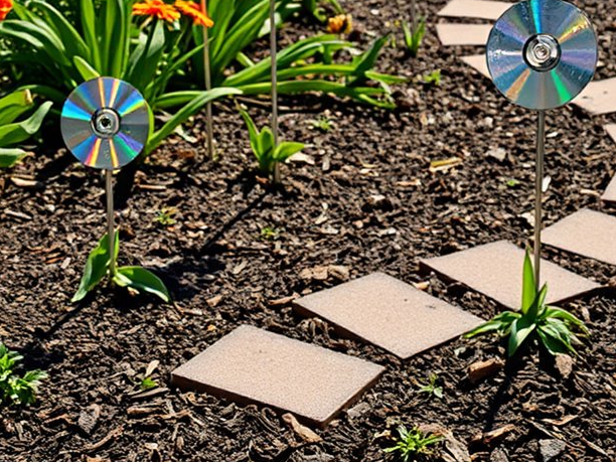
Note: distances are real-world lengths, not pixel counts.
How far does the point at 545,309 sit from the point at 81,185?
1.67 meters

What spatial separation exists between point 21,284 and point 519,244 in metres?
1.50

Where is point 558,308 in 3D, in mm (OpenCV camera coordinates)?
(668, 207, 2790)

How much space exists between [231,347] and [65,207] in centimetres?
101

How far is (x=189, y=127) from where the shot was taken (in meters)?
4.02

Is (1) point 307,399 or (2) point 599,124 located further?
(2) point 599,124

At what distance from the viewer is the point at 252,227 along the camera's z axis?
3.36 metres

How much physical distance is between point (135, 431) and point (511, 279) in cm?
121

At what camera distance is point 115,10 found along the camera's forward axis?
370 centimetres

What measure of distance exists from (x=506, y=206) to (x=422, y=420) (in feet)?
4.20

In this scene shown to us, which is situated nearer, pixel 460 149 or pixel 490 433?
pixel 490 433

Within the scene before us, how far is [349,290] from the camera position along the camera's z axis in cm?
299

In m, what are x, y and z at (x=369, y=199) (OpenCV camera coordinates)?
(0.21, -0.11, 3.55)

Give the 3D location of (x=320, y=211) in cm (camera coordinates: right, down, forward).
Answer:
(4, -6, 347)

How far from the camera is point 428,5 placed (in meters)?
5.31

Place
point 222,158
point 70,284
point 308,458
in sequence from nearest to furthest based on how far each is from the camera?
point 308,458, point 70,284, point 222,158

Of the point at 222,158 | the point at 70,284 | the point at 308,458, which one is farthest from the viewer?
the point at 222,158

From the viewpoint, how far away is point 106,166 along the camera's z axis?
270cm

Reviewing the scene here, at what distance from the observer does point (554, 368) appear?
2578mm

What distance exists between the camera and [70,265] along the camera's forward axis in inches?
122

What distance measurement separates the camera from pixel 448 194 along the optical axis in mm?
3583

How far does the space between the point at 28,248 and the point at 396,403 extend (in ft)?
4.31

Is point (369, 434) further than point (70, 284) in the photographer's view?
No
